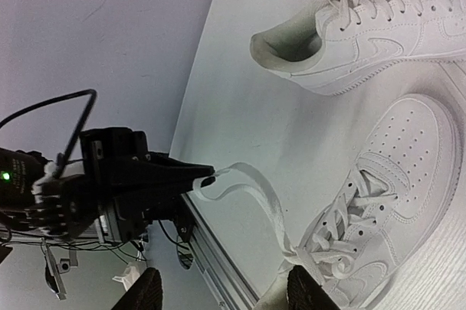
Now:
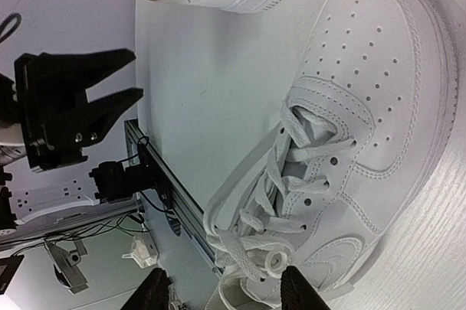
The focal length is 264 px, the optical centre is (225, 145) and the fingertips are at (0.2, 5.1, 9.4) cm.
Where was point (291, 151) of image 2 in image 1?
[354, 199]
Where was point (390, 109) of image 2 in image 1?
[419, 180]
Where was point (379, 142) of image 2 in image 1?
[410, 199]
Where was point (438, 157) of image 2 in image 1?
[441, 216]
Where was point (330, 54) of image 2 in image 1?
[390, 141]
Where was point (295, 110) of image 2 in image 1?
[361, 172]
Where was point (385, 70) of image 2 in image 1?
[420, 156]
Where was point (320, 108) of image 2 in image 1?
[380, 173]
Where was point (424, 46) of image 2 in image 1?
[445, 145]
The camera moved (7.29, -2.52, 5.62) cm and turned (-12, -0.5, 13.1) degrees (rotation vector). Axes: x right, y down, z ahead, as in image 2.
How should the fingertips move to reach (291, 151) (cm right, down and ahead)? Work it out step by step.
In image 1: (354, 199)
Lens distortion: too large to triangulate
Depth by eye: about 13.7 cm
Right of the camera = (x - centre x) * depth / focal length = (291 - 225) * 13.7 / 264 = 3.4 cm
Down from the camera = (y - centre y) * depth / focal length = (151 - 145) * 13.7 / 264 = 0.3 cm
From the fingertips = (right, down, depth) - fingertips = (3.4, 0.3, 13.7) - (0.2, 5.1, 9.4) = (3.2, -4.8, 4.3) cm
Between the fingers? no
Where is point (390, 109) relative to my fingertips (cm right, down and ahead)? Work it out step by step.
In image 1: (419, 180)
Lens distortion: too large to triangulate
Depth by eye: about 10.6 cm
Right of the camera: about 7.7 cm
Down from the camera: about -1.7 cm
From the fingertips = (right, down, depth) - fingertips = (7.7, -1.7, 10.6) - (0.2, 5.1, 9.4) = (7.5, -6.8, 1.2) cm
Between the fingers? no
